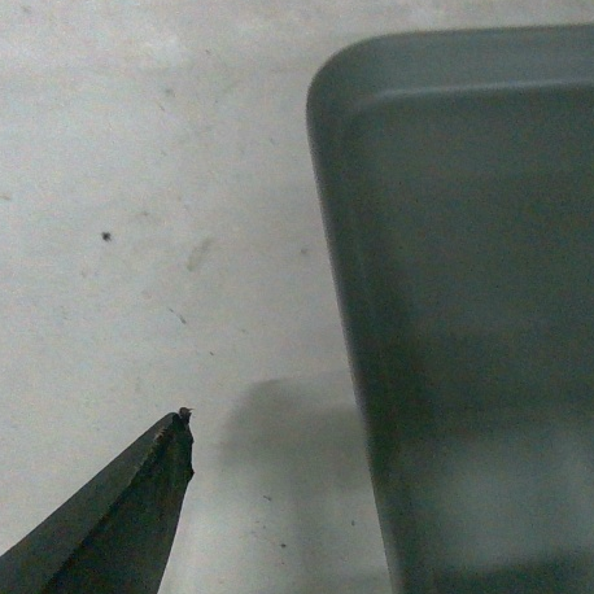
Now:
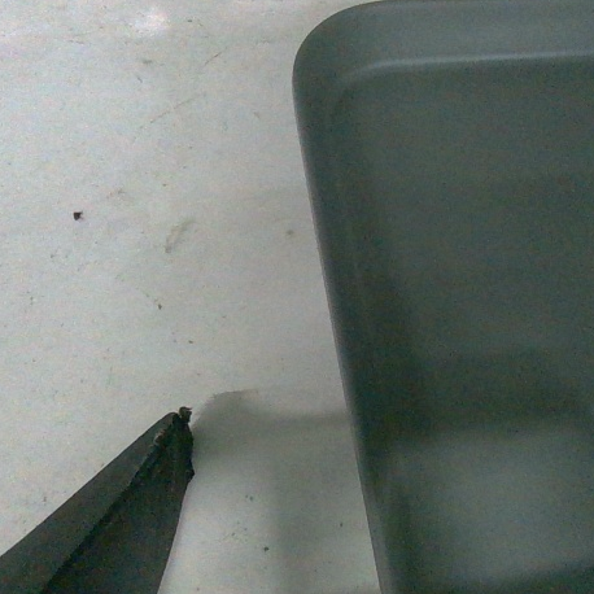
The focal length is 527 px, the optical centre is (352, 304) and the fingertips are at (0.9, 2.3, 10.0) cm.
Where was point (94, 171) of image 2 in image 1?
[120, 195]
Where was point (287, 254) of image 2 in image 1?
[301, 272]
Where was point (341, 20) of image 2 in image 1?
[352, 52]
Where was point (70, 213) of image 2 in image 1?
[99, 234]
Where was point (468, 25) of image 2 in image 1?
[472, 56]
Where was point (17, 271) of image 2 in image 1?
[51, 288]
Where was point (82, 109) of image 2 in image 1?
[109, 136]
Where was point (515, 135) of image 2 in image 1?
[512, 155]
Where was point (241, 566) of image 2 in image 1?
[261, 562]
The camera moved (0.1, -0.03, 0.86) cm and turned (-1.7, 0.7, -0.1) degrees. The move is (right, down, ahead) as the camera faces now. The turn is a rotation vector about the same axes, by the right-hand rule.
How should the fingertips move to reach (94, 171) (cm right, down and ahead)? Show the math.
Same point in image 1: (120, 195)
Lens distortion: small
Corrected for the turn = (120, 195) rotated by (1.7, -0.7, 0.1) degrees = (111, 178)
Disparity in x = 111 - 94 = 17 px
Pixels from centre = 111 - 352 = -241 px
Depth = (focal length * move right - pixels from centre * move ahead) / disparity = (527 * 0.1 - (-241) * 0.86) / 17 = (52.7 - (-207.26)) / 17 = 259.96 / 17 = 15.3 cm
Right of the camera = (x - centre x) * depth / focal length = (94 - 352) * 15.3 / 527 = -7.5 cm
Down from the camera = (y - centre y) * depth / focal length = (171 - 304) * 15.3 / 527 = -3.9 cm
Offset = (right, down, depth) - fingertips = (-7.5, -3.9, 15.3) - (0.9, 2.3, 10.0) = (-8.4, -6.2, 5.3) cm
If I closed now, would that point be between the fingertips? no
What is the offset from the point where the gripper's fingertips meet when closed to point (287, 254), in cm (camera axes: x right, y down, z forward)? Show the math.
Same point in image 1: (301, 272)
Lens distortion: small
Corrected for the turn = (301, 272) rotated by (1.7, -0.7, 0.1) degrees = (294, 256)
Disparity in x = 294 - 287 = 7 px, too small to triangulate
Depth: about 13.4 cm
Right of the camera = (x - centre x) * depth / focal length = (287 - 352) * 13.4 / 527 = -1.7 cm
Down from the camera = (y - centre y) * depth / focal length = (254 - 304) * 13.4 / 527 = -1.3 cm
Offset = (right, down, depth) - fingertips = (-1.7, -1.3, 13.4) - (0.9, 2.3, 10.0) = (-2.6, -3.6, 3.4) cm
If I closed now, would that point be between the fingertips? no
